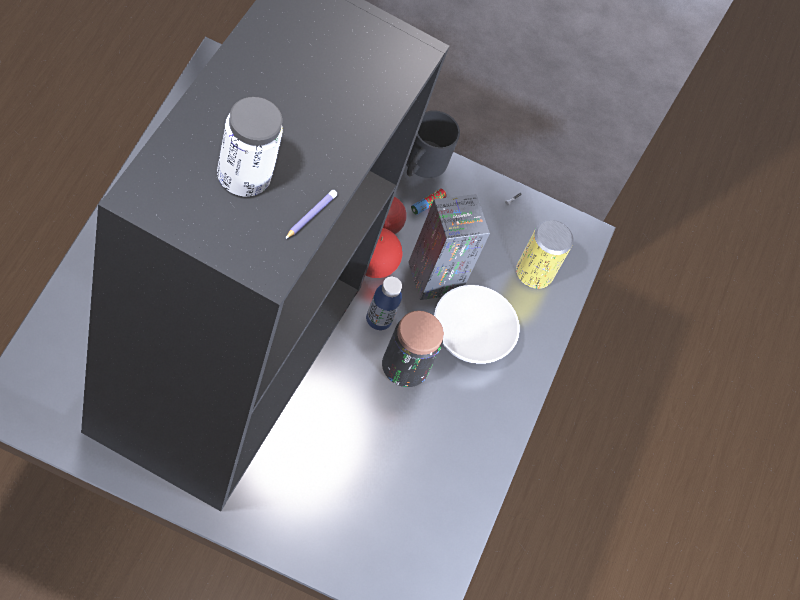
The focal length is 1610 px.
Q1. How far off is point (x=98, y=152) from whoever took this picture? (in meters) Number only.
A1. 3.62

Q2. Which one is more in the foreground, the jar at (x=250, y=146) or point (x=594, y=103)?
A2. jar at (x=250, y=146)

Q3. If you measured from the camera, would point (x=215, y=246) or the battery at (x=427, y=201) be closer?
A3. point (x=215, y=246)

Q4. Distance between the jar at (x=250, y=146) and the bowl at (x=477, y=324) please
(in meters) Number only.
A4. 0.90

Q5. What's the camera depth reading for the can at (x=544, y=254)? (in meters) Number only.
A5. 2.62

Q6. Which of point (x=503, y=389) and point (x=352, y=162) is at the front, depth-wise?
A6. point (x=352, y=162)

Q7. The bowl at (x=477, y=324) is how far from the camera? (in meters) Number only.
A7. 2.65

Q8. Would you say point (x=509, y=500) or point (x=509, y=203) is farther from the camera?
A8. point (x=509, y=500)

